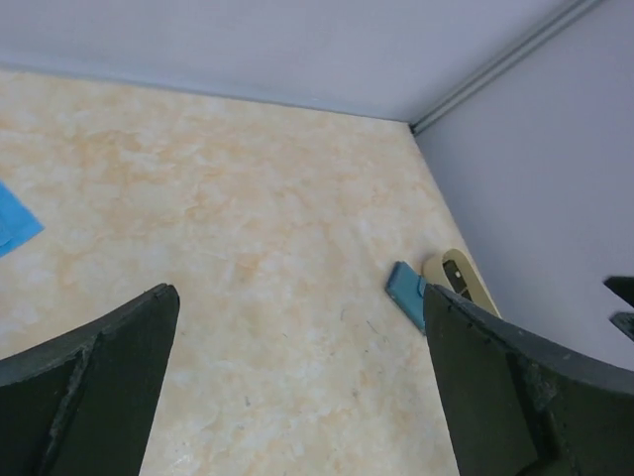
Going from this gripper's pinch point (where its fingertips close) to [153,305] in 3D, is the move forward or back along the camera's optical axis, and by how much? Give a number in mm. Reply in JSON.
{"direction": "back", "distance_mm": 27}

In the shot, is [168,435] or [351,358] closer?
[168,435]

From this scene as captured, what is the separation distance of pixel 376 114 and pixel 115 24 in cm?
55.0

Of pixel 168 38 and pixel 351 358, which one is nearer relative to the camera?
pixel 168 38

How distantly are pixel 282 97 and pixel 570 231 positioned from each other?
1.919 ft

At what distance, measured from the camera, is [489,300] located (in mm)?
761

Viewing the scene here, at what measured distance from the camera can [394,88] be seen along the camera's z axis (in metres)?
0.799

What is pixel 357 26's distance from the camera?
1.921 feet

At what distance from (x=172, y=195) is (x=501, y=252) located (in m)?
0.703

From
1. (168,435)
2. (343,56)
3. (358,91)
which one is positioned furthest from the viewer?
(358,91)

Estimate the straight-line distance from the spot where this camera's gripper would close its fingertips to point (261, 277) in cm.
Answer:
36.7

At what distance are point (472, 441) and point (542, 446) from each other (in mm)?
34

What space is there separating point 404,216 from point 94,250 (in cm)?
52.9

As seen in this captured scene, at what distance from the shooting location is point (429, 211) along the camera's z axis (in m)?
0.840

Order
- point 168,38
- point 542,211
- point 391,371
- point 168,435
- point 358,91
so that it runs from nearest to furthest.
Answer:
point 168,435, point 168,38, point 391,371, point 358,91, point 542,211

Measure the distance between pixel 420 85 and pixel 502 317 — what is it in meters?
0.510

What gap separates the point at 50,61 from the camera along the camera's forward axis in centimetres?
43.6

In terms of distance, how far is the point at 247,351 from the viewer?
457 mm

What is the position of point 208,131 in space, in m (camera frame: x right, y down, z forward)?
(-0.142, -0.139, 0.553)

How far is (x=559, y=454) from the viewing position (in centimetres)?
7.2

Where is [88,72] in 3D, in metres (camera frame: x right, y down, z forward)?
(-0.257, -0.186, 0.467)

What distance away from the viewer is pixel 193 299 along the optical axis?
1.448ft

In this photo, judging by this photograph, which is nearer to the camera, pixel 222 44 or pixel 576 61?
pixel 222 44

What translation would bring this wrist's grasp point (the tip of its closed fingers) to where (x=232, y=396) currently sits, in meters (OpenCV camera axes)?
(-0.079, 0.140, 0.277)

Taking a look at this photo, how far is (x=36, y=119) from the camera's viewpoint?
0.411 metres

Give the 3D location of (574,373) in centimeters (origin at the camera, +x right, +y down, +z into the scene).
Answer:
(4.5, 2.3, 7.6)

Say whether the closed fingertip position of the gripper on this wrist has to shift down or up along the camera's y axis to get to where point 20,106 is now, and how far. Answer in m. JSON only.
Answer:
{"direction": "up", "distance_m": 0.149}
